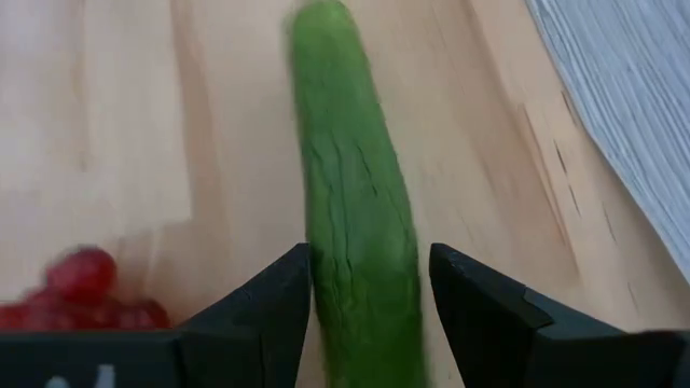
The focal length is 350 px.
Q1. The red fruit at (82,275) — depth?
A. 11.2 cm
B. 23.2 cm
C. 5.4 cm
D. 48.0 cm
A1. A. 11.2 cm

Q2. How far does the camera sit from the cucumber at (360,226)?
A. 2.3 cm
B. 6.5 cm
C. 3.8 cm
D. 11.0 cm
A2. D. 11.0 cm

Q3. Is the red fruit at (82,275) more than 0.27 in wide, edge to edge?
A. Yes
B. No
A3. A. Yes

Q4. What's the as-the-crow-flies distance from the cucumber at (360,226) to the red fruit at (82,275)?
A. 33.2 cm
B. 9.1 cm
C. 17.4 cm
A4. B. 9.1 cm

